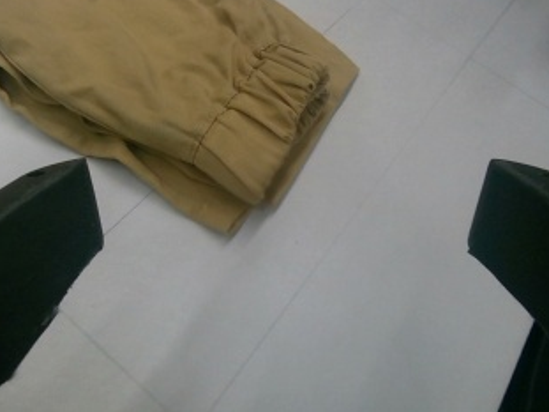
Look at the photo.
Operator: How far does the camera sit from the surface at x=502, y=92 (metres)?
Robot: 0.280 m
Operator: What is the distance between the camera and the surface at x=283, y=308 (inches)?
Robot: 7.4 in
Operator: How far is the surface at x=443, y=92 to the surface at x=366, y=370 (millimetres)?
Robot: 193 mm
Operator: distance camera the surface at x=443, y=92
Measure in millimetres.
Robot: 269 mm
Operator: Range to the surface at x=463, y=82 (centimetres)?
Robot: 27.7 cm
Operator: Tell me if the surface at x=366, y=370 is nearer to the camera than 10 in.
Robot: Yes
